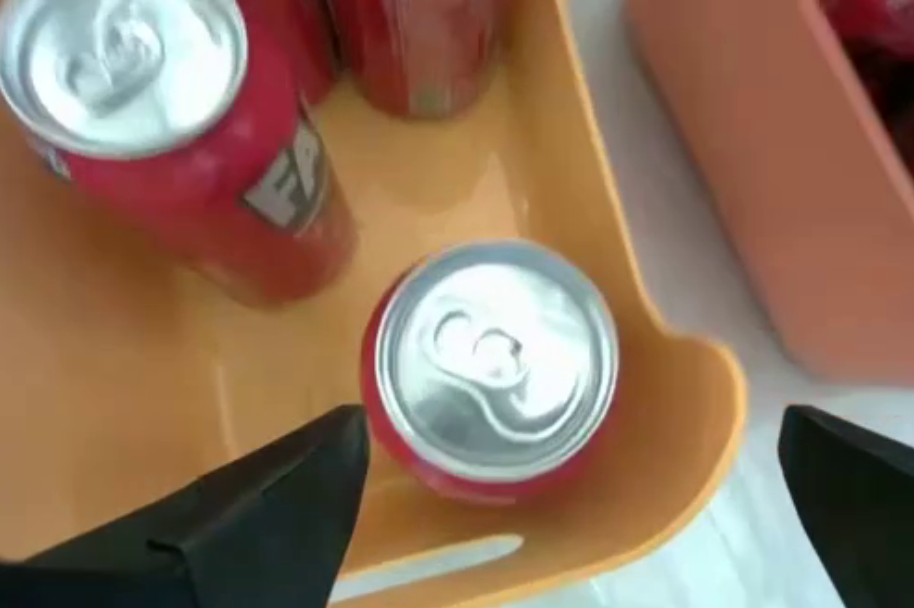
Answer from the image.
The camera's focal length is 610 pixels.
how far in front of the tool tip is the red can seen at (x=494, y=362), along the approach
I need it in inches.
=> Around 1.3 inches forward.
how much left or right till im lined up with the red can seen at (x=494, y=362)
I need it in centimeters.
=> 1.9 centimeters left, approximately.
